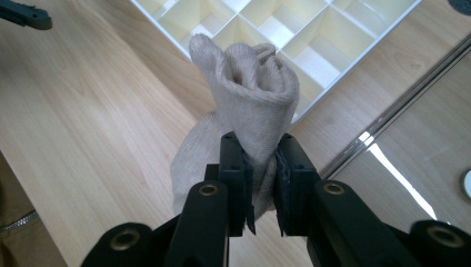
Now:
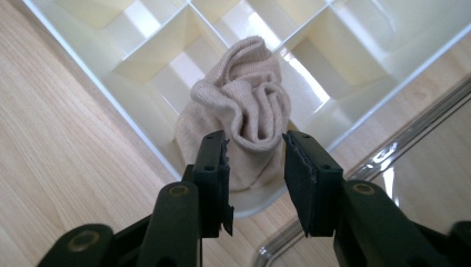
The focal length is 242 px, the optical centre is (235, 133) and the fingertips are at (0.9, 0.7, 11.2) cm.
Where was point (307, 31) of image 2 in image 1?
[317, 28]
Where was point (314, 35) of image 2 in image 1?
[324, 31]
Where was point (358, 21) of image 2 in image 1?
[358, 20]
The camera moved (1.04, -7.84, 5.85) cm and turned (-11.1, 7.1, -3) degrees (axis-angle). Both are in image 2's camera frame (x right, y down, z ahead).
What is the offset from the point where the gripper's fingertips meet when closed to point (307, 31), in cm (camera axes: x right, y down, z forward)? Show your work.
Same point in image 1: (317, 28)
Lens distortion: small
Without the rotation = (317, 28) rotated by (11.1, -7.1, 3) degrees = (299, -24)
Disparity in y = -24 − 31 = -55 px
Pixels from centre = -24 − 133 = -157 px
Depth = (focal length × move down − pixels from centre × move ahead) / disparity = (242 × (-7.84) − (-157) × 5.85) / (-55) = (-1897.28 − (-918.45)) / (-55) = -978.83 / (-55) = 17.8 cm
Right of the camera = (x − centre x) × depth / focal length = (307 − 235) × 17.8 / 242 = 5.3 cm
Down from the camera = (y − centre y) × depth / focal length = (31 − 133) × 17.8 / 242 = -7.5 cm
Offset = (right, down, depth) − fingertips = (5.3, -7.5, 17.8) − (0.9, 0.7, 11.2) = (4.4, -8.2, 6.6) cm
Between the fingers? no
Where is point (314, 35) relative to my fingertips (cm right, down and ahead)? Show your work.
Same point in image 1: (324, 31)
Lens distortion: small
Without the rotation = (324, 31) rotated by (11.1, -7.1, 3) degrees = (305, -20)
Disparity in y = -20 − 35 = -55 px
Pixels from centre = -20 − 133 = -153 px
Depth = (focal length × move down − pixels from centre × move ahead) / disparity = (242 × (-7.84) − (-153) × 5.85) / (-55) = (-1897.28 − (-895.05)) / (-55) = -1002.23 / (-55) = 18.2 cm
Right of the camera = (x − centre x) × depth / focal length = (314 − 235) × 18.2 / 242 = 5.9 cm
Down from the camera = (y − centre y) × depth / focal length = (35 − 133) × 18.2 / 242 = -7.4 cm
Offset = (right, down, depth) − fingertips = (5.9, -7.4, 18.2) − (0.9, 0.7, 11.2) = (5.0, -8.1, 7.0) cm
Between the fingers? no
